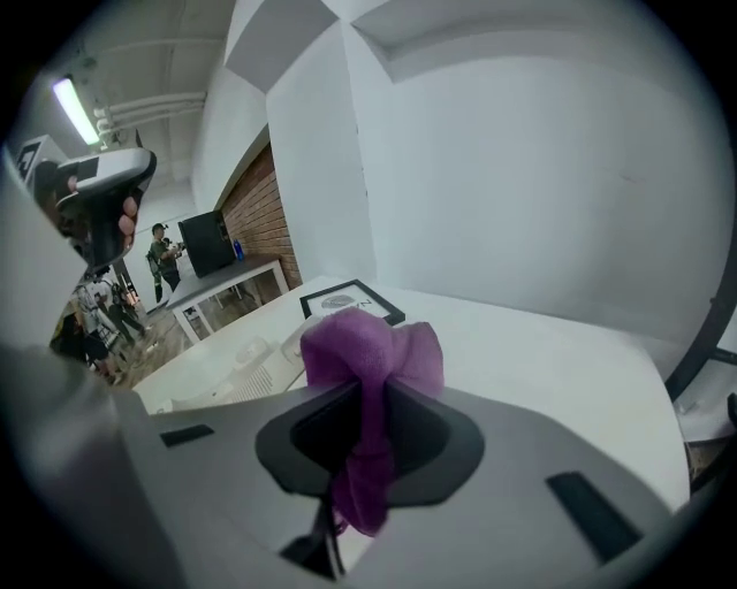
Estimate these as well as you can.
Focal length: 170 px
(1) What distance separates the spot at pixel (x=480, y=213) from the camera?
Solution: approx. 0.370m
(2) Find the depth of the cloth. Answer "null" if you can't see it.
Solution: approx. 0.104m
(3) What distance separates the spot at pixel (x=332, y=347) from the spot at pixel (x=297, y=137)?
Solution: approx. 0.579m
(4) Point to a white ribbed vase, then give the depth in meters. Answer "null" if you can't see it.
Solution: null
